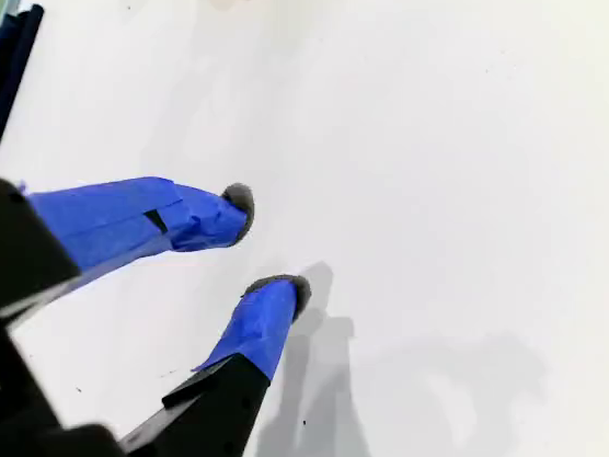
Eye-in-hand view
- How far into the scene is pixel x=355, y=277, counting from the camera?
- 17 centimeters.
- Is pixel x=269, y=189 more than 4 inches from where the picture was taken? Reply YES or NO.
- YES.
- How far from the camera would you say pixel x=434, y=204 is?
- 15 centimeters.
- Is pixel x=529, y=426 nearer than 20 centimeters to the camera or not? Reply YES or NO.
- YES.
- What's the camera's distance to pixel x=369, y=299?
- 16 centimeters.
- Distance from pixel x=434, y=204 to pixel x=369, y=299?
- 4 centimeters.
